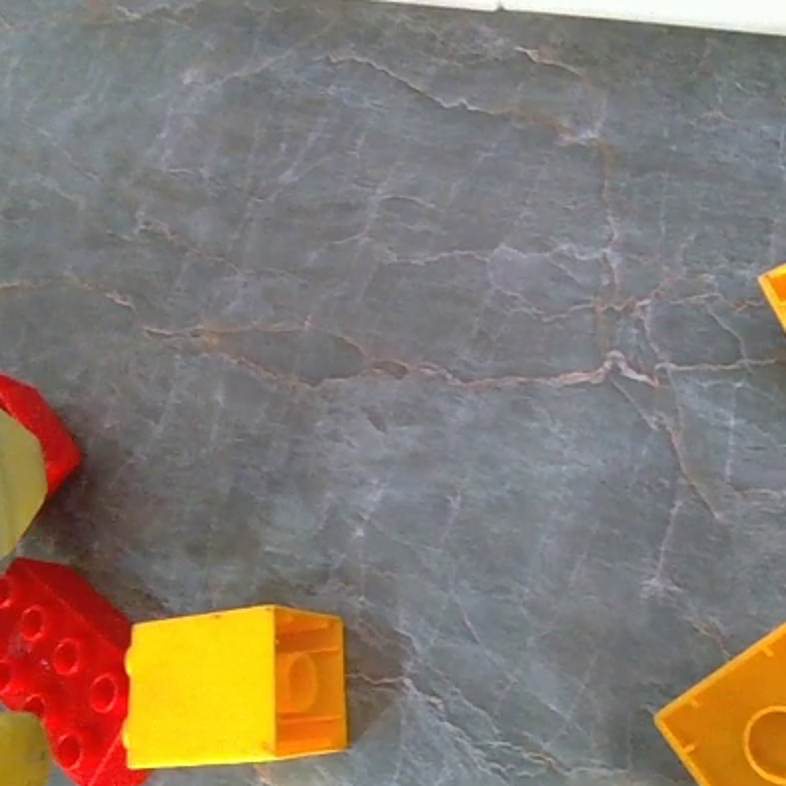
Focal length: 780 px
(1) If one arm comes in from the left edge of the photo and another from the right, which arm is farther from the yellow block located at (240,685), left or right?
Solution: right
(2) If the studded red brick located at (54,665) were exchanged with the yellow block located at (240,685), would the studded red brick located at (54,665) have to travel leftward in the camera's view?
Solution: no
